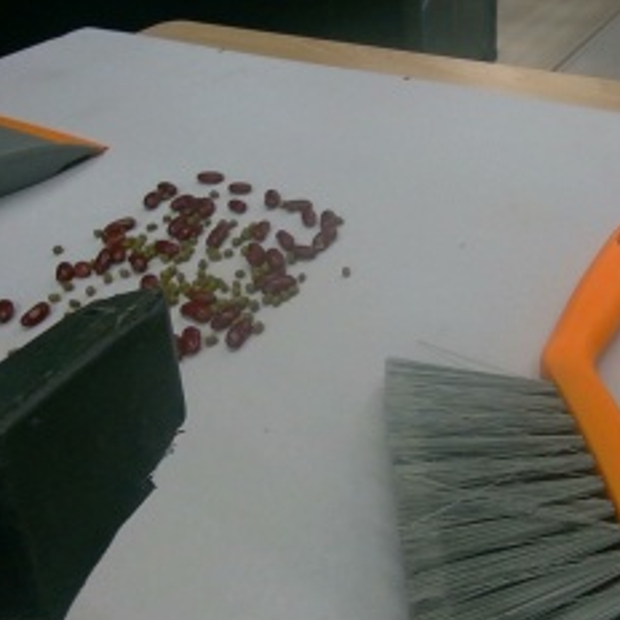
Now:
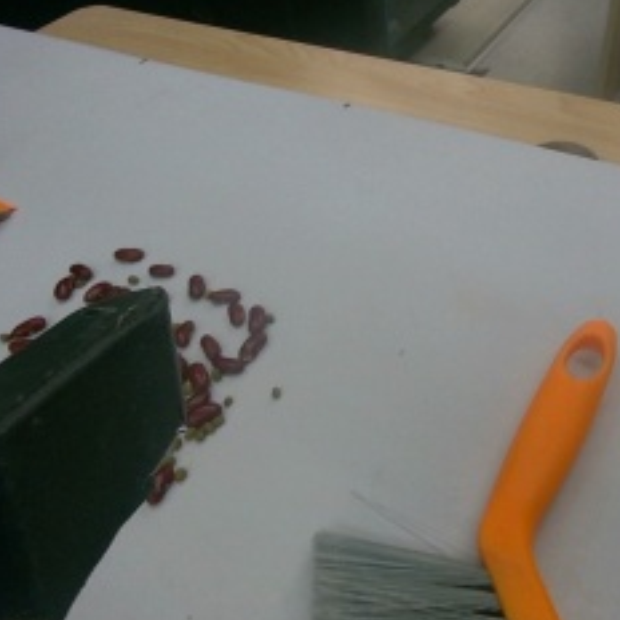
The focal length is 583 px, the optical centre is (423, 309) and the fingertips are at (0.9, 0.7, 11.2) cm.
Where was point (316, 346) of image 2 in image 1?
[382, 240]
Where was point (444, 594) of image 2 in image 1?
[512, 401]
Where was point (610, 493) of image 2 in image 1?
out of view
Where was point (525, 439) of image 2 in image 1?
[583, 292]
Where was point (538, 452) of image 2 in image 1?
[596, 300]
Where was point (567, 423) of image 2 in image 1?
out of view
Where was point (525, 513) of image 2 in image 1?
[587, 343]
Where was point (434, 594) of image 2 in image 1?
[501, 405]
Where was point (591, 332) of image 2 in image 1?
out of view
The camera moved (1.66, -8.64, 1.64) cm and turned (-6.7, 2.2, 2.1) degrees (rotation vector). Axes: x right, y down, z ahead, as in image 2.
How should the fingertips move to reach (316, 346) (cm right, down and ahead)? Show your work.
In image 1: (382, 240)
Lens distortion: small
Corrected for the turn = (382, 240) rotated by (6.7, -2.2, -2.1) degrees = (354, 171)
Parallax in y = 171 − 346 = -175 px
Pixels from centre = 171 − 309 = -138 px
Depth = (focal length × move down − pixels from centre × move ahead) ÷ parallax = (583 × (-8.64) − (-138) × 1.64) ÷ (-175) = (-5037.12 − (-226.32)) ÷ (-175) = -4810.8 ÷ (-175) = 27.5 cm
Right of the camera = (x − centre x) × depth ÷ focal length = (316 − 423) × 27.5 ÷ 583 = -5.0 cm
Down from the camera = (y − centre y) × depth ÷ focal length = (346 − 309) × 27.5 ÷ 583 = 1.7 cm
Offset = (right, down, depth) − fingertips = (-5.0, 1.7, 27.5) − (0.9, 0.7, 11.2) = (-5.9, 1.0, 16.3) cm
Between the fingers? no
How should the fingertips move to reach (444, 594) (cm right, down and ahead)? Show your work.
In image 1: (512, 401)
Lens distortion: small
Corrected for the turn = (512, 401) rotated by (6.7, -2.2, -2.1) degrees = (490, 329)
Parallax in y = 329 − 594 = -265 px
Pixels from centre = 329 − 309 = 20 px
Depth = (focal length × move down − pixels from centre × move ahead) ÷ parallax = (583 × (-8.64) − 20 × 1.64) ÷ (-265) = (-5037.12 − 32.8) ÷ (-265) = -5069.92 ÷ (-265) = 19.1 cm
Right of the camera = (x − centre x) × depth ÷ focal length = (444 − 423) × 19.1 ÷ 583 = 0.7 cm
Down from the camera = (y − centre y) × depth ÷ focal length = (594 − 309) × 19.1 ÷ 583 = 9.3 cm
Offset = (right, down, depth) − fingertips = (0.7, 9.3, 19.1) − (0.9, 0.7, 11.2) = (-0.2, 8.6, 7.9) cm
Between the fingers? no
